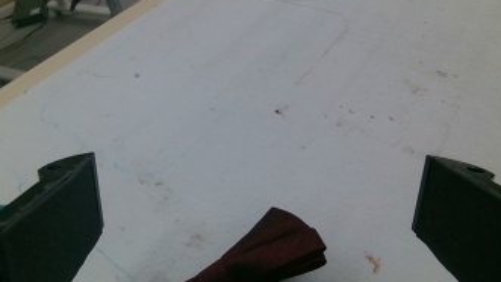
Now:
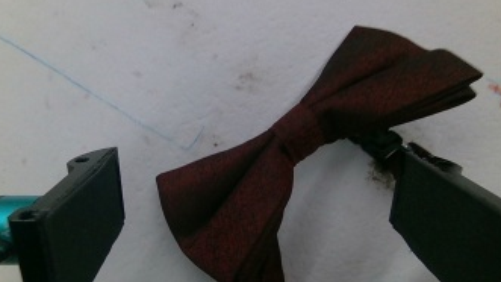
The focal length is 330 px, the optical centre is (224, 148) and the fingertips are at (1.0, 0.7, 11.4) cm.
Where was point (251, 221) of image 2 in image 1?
out of view
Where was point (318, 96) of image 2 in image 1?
[231, 254]
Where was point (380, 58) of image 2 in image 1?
[279, 231]
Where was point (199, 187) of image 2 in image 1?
out of view
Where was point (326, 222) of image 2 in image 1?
out of view
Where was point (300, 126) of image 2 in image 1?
[214, 275]
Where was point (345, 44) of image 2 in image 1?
[262, 219]
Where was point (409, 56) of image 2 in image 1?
[298, 231]
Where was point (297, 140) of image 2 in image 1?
out of view
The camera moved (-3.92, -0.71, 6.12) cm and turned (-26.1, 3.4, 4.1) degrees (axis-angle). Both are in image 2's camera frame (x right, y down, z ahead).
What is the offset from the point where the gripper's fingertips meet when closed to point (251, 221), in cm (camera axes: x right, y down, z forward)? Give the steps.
In image 1: out of view, so can't triangulate
Depth by eye ≈ 9.4 cm
Right of the camera = (x - centre x) × depth / focal length = (251 - 224) × 9.4 / 330 = 0.8 cm
Down from the camera = (y - centre y) × depth / focal length = (221 - 148) × 9.4 / 330 = 2.1 cm
Offset = (right, down, depth) - fingertips = (0.8, 2.1, 9.4) - (1.0, 0.7, 11.4) = (-0.2, 1.4, -2.0) cm
Is that point where the fingertips would close? yes
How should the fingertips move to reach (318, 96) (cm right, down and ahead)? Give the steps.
In image 1: (231, 254)
Lens distortion: small
Corrected for the turn = (231, 254) rotated by (26.1, -3.4, -4.1) degrees = (213, 100)
Disparity in x = 213 - 318 = -105 px
Pixels from centre = 213 - 224 = -11 px
Depth = (focal length × move right - pixels from centre × move ahead) / disparity = (330 × (-3.92) - (-11) × 6.12) / (-105) = (-1293.6 - (-67.32)) / (-105) = -1226.28 / (-105) = 11.7 cm
Right of the camera = (x - centre x) × depth / focal length = (318 - 224) × 11.7 / 330 = 3.3 cm
Down from the camera = (y - centre y) × depth / focal length = (96 - 148) × 11.7 / 330 = -1.8 cm
Offset = (right, down, depth) - fingertips = (3.3, -1.8, 11.7) - (1.0, 0.7, 11.4) = (2.3, -2.5, 0.3) cm
Is that point where the fingertips would close? no
